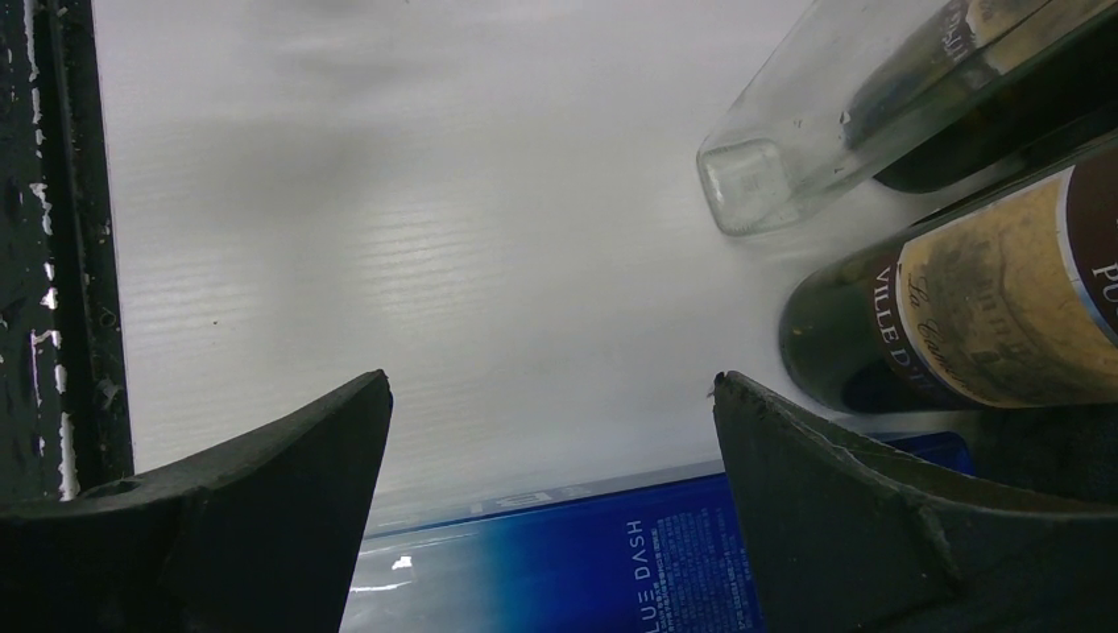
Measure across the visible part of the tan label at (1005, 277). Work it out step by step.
Real size ≈ 6.5 cm
Opposite edges: (1005, 198), (1005, 406)
Apparent size = 406 - 198 = 208 px
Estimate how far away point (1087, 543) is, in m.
0.05
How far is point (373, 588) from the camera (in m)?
0.19
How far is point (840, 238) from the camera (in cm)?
30.0
